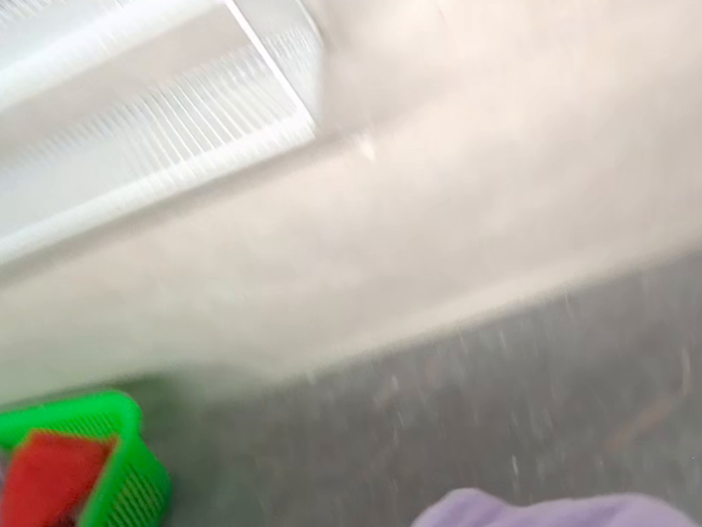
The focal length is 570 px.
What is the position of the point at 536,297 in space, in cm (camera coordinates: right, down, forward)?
(19.3, 3.3, 56.9)

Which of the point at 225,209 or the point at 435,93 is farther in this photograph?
the point at 225,209

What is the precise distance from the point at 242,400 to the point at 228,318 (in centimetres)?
9.9

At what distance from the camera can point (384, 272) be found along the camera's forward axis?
0.593 m

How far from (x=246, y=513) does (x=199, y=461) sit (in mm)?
104

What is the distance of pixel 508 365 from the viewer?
532mm

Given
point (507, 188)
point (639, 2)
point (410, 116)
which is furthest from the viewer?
point (507, 188)

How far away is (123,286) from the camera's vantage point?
0.632 meters

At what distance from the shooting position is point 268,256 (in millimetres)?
592

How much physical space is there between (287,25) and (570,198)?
0.280 m

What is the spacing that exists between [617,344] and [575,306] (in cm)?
6.4

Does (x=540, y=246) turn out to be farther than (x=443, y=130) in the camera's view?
Yes

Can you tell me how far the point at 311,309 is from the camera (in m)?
0.633

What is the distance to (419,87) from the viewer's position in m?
0.464

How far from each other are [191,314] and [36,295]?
0.449 feet

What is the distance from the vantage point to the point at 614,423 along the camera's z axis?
438 millimetres

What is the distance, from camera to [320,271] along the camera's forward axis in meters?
0.600

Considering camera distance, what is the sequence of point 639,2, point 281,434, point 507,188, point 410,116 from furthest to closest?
point 281,434, point 507,188, point 410,116, point 639,2

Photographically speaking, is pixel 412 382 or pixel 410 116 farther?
pixel 412 382

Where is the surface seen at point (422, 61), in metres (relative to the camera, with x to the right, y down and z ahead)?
(0.058, -0.145, 0.450)

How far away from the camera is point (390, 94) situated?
472 millimetres

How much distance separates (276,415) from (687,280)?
1.464 ft

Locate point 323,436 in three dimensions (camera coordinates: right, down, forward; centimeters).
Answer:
(-2.3, 16.4, 59.3)
